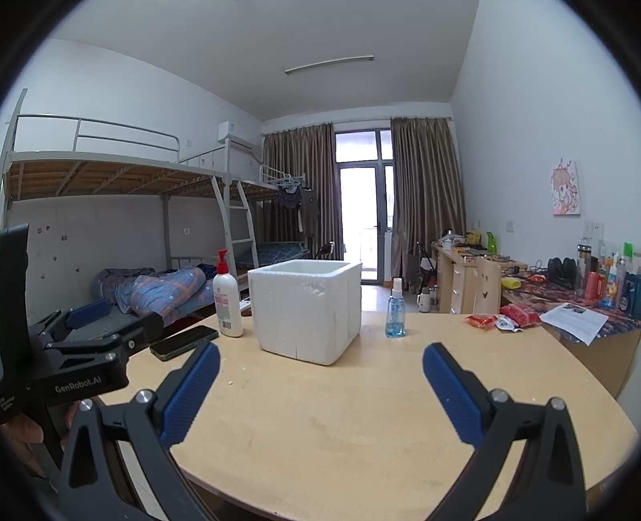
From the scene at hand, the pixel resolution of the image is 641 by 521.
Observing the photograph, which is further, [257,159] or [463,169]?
[257,159]

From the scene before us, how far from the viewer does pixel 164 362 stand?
399 mm

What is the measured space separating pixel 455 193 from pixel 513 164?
1845 mm

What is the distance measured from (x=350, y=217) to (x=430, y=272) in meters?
1.707

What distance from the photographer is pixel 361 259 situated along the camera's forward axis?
411.3 cm

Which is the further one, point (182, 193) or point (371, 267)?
point (371, 267)

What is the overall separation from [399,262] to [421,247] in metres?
0.583

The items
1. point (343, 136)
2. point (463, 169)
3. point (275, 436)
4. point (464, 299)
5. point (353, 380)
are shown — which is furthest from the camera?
point (343, 136)

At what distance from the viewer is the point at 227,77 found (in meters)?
2.372

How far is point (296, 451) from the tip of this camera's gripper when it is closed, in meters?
0.195

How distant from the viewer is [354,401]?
0.317m

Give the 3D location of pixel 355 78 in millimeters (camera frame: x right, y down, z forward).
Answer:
(493, -2763, 2660)

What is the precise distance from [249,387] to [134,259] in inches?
97.43

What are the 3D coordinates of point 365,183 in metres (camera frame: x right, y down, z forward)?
(0.751, -1.489, 3.863)

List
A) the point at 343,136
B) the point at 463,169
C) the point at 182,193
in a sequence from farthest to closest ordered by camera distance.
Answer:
1. the point at 343,136
2. the point at 463,169
3. the point at 182,193

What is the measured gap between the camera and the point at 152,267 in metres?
2.236

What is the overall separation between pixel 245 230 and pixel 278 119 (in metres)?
2.243

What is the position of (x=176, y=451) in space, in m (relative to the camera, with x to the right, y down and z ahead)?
(-0.172, 0.213, 0.196)

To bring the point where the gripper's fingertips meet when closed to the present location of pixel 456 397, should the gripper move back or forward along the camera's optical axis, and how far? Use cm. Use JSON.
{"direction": "back", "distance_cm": 5.5}

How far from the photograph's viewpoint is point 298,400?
1.061 feet

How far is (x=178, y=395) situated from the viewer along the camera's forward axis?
7.0 centimetres

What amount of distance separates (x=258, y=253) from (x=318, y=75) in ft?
9.208

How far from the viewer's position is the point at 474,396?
66mm

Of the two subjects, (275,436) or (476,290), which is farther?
(476,290)

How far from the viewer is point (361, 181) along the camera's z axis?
3.878 m

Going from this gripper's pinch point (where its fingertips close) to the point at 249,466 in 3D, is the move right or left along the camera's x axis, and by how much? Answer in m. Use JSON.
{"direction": "left", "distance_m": 0.079}

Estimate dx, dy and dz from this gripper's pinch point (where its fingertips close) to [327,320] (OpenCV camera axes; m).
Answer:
(0.010, 0.041, 0.266)
